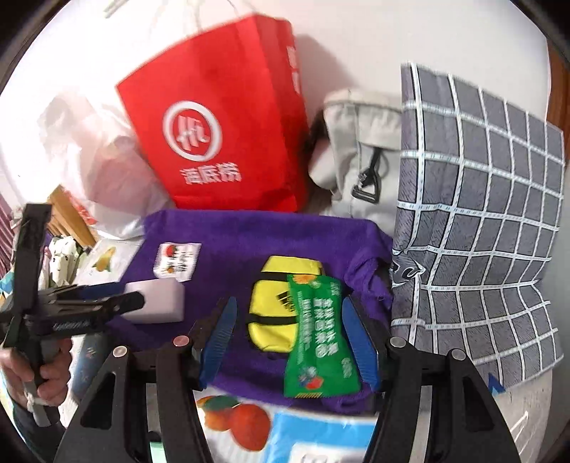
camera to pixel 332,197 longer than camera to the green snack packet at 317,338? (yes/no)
yes
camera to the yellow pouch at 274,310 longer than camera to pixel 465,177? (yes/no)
yes
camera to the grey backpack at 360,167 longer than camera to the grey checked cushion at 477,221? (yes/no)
yes
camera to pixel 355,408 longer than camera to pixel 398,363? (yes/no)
yes
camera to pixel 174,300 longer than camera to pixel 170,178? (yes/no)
no
